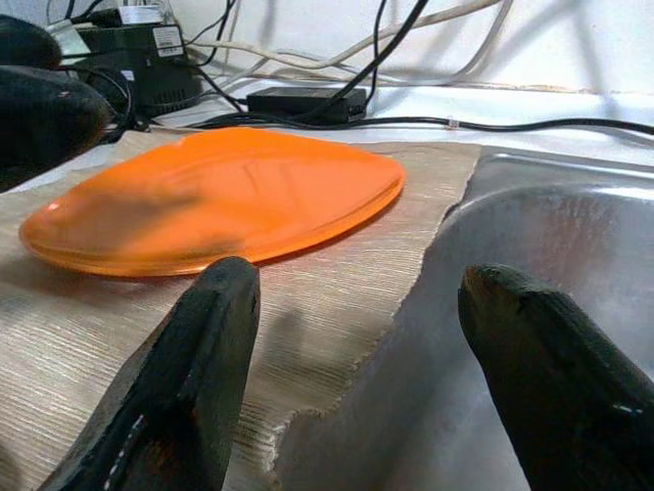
From the viewpoint of this photo, the plate seen at <224, 195> is 26.7 centimetres away.
Of the pair the point at <194, 124> and the point at <385, 139>, the one farther out is the point at <194, 124>.
Subtracting the depth of the point at <38, 391> from that of the point at <226, 192> gives 13.4 centimetres.
